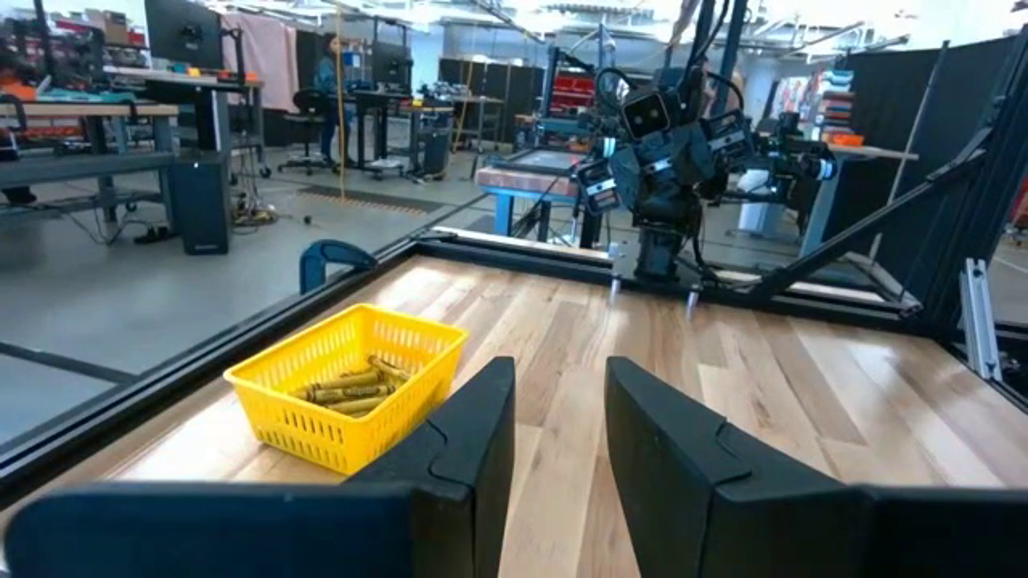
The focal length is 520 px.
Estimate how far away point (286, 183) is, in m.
5.295
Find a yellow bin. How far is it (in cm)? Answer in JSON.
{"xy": [338, 440], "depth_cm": 32.6}
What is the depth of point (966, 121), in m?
3.225
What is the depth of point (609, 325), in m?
0.623
